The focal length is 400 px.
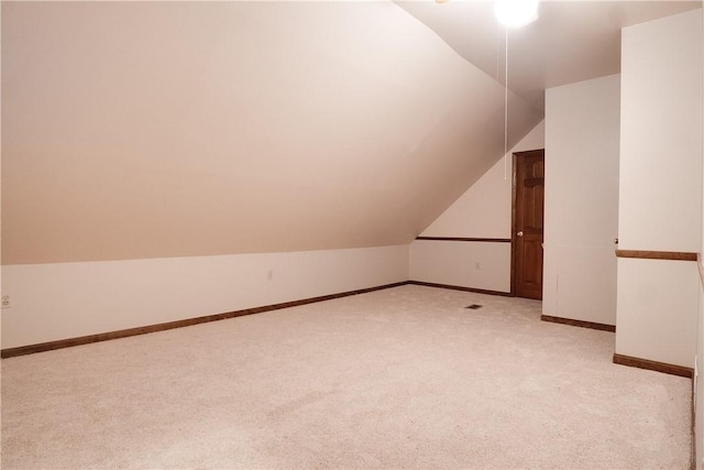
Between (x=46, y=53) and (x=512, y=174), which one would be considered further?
(x=512, y=174)

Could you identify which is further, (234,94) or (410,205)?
(410,205)

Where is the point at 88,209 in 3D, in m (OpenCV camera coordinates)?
(-2.06, -0.20, 3.13)

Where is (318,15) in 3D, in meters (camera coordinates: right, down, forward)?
(-0.22, -1.44, 2.63)

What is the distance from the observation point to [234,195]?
3762 mm

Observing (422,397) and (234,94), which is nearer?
(422,397)

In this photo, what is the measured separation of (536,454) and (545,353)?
158 centimetres

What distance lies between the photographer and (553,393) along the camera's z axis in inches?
96.5

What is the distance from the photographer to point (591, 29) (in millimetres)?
3041

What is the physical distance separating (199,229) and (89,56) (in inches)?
77.1

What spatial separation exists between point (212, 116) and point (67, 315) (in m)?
2.18

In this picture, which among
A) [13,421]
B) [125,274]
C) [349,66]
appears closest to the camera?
[13,421]

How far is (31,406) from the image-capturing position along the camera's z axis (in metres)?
2.27

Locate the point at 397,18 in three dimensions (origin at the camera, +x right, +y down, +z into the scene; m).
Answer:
(0.33, -1.56, 2.89)

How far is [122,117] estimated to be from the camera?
2.58 meters

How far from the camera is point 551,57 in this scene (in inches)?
139

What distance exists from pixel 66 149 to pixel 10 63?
24.8 inches

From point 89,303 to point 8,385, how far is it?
1.06 m

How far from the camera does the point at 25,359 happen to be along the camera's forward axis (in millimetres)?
3076

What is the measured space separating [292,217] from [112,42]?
8.44 ft

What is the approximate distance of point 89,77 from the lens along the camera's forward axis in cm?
229

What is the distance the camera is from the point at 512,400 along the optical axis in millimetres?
2352

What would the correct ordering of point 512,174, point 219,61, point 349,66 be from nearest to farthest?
point 219,61, point 349,66, point 512,174
